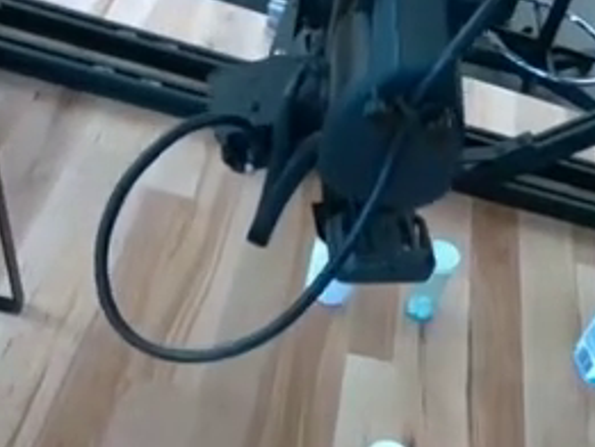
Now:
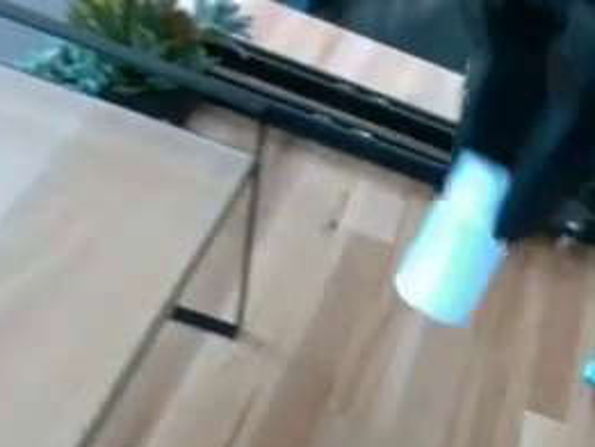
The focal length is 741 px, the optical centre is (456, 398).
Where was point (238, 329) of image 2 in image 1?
[19, 304]
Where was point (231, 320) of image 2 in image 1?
[8, 294]
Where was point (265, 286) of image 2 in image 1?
[50, 256]
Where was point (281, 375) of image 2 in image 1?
[73, 347]
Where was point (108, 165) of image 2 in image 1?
out of view
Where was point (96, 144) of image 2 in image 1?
out of view
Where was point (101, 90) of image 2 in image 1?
out of view
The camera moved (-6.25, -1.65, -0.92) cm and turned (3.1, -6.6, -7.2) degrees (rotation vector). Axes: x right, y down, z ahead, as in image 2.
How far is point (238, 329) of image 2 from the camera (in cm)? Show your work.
Match in image 1: (19, 304)
Lens distortion: small
With the camera's turn undone = (19, 304) rotated by (-3.1, 6.6, 7.2) degrees = (141, 303)
Disparity in x = 141 - 238 = -97 px
Pixels from centre = 141 - 456 = -315 px
Depth = (focal length * move right - pixels from centre * move ahead) / disparity = (741 * (-6.25) - (-315) * (-0.92)) / (-97) = (-4631.25 - 289.8) / (-97) = -4921.05 / (-97) = 50.7 cm
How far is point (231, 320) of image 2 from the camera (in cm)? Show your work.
Match in image 1: (8, 294)
Lens distortion: small
With the camera's turn undone = (8, 294) rotated by (-3.1, 6.6, 7.2) degrees = (133, 293)
Disparity in x = 133 - 231 = -98 px
Pixels from centre = 133 - 456 = -323 px
Depth = (focal length * move right - pixels from centre * move ahead) / disparity = (741 * (-6.25) - (-323) * (-0.92)) / (-98) = (-4631.25 - 297.16) / (-98) = -4928.41 / (-98) = 50.3 cm
